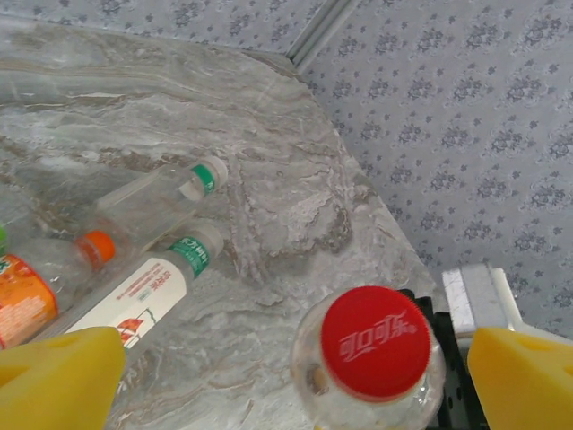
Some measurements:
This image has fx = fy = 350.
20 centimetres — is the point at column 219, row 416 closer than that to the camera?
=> no
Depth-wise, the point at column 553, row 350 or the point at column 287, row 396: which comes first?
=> the point at column 553, row 350
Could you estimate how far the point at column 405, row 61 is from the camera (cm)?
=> about 67.8 centimetres
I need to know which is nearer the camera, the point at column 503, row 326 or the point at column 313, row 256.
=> the point at column 503, row 326
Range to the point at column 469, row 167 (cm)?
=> about 65.2 centimetres
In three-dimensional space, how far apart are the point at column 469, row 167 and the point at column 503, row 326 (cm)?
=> about 57.9 centimetres
